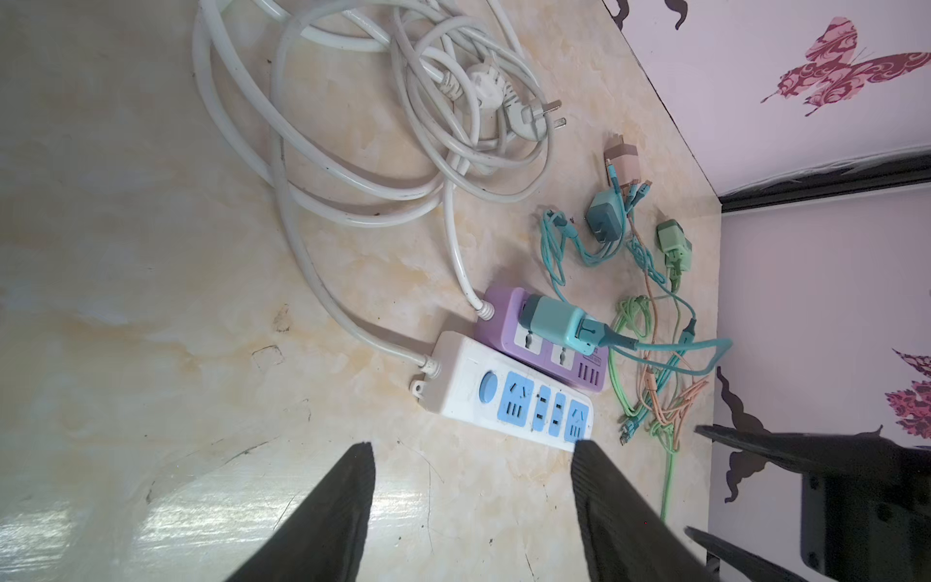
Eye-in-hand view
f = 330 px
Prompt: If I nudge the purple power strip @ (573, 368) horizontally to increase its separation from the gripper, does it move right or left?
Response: Right

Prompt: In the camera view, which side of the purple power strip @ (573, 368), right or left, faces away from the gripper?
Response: Right

